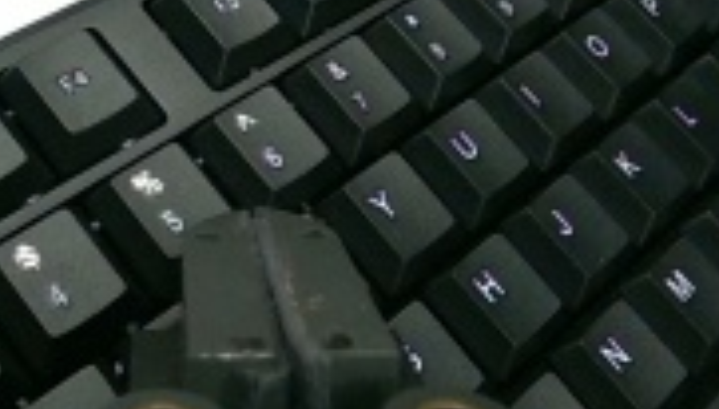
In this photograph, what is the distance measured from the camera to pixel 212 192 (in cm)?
11.9

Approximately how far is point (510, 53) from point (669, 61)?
3.2cm

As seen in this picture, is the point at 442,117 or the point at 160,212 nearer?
the point at 160,212

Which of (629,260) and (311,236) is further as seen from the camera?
(629,260)

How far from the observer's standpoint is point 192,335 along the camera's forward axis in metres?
0.08

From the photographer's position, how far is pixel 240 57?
132mm

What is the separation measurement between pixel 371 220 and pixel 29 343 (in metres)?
0.05

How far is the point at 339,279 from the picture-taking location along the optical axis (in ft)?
0.29

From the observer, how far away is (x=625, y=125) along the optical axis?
157mm

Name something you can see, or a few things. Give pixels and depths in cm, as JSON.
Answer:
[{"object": "keys", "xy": [577, 105], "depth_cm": 15.5}]

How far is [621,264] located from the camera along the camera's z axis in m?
0.15

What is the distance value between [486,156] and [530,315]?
2.6 cm

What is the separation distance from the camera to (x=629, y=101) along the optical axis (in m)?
0.16

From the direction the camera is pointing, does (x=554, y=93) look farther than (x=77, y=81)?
Yes

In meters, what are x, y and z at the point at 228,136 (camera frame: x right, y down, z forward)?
(-0.019, -0.010, 0.123)

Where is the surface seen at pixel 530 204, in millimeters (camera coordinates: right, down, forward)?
(25, 0, 141)

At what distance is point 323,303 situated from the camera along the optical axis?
3.28 inches

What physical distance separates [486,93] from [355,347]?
0.08 meters
